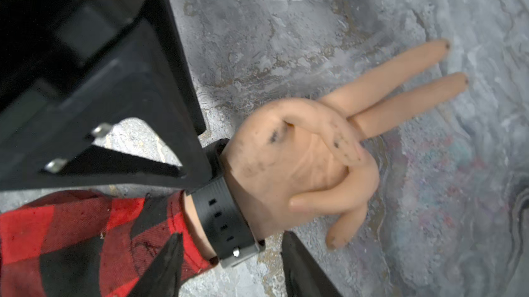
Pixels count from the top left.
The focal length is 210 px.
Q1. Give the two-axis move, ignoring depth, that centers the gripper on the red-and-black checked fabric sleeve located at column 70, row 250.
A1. 10.8 cm left, 4.3 cm down.

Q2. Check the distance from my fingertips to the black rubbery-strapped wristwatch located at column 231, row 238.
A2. 1.9 cm.

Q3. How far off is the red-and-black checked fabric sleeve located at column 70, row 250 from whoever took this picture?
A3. 13.9 cm.

